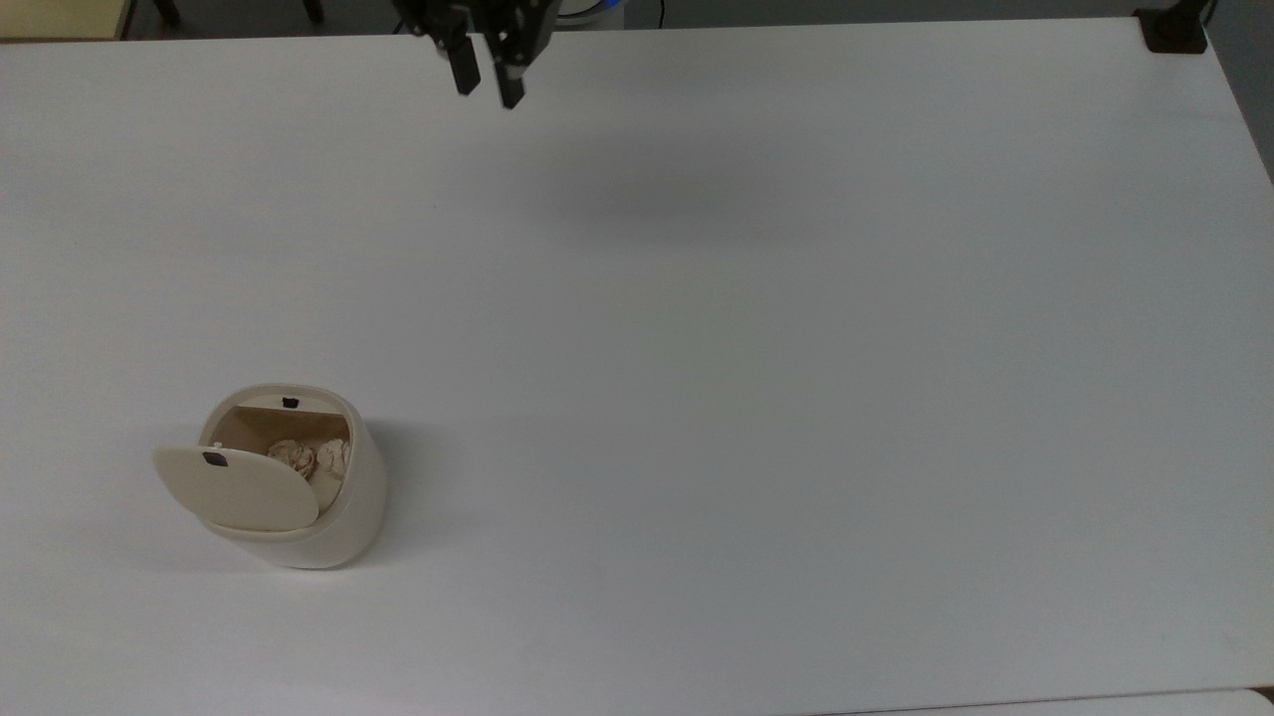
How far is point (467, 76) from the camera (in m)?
0.634
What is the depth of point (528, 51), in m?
0.574
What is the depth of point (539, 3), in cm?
53.8
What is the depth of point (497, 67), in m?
0.600
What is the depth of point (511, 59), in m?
0.592
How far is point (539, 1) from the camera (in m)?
0.537
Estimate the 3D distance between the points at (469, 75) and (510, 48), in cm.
6.1
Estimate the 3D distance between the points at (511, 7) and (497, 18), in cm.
1.3
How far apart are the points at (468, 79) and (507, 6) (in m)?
0.073
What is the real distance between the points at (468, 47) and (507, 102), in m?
0.048
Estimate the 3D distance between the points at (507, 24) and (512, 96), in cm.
5.5
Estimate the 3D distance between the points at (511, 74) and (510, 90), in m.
0.016
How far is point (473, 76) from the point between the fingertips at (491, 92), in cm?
1.8
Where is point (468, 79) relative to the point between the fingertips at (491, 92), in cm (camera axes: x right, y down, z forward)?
-1.6, -0.9, -0.2
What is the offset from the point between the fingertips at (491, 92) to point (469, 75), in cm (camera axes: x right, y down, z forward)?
-1.5, -1.2, -0.4
